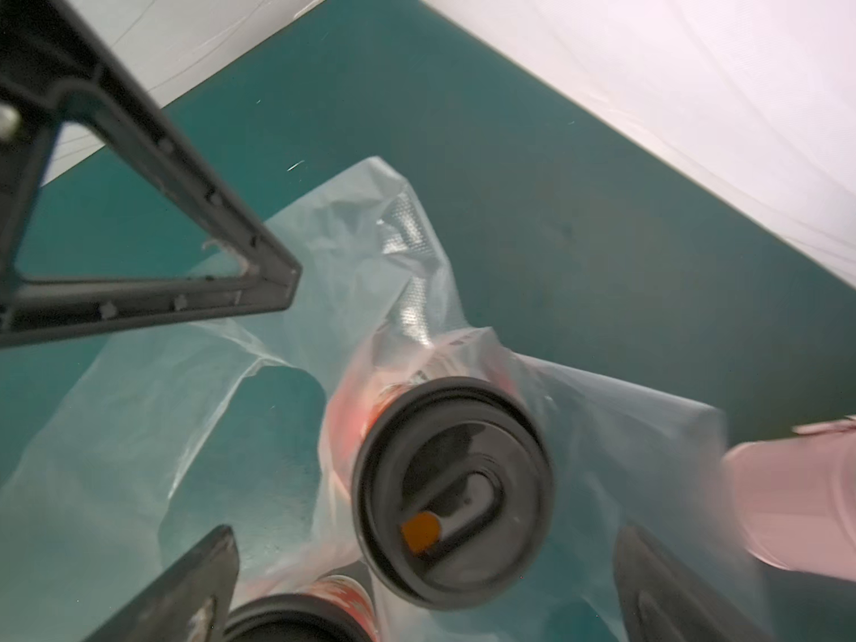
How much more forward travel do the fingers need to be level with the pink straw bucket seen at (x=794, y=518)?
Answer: About 0.127 meters along the axis.
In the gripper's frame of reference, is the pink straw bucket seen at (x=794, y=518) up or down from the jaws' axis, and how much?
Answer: It's 0.143 meters down in the gripper's frame.
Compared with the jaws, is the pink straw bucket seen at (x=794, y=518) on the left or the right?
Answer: Right.
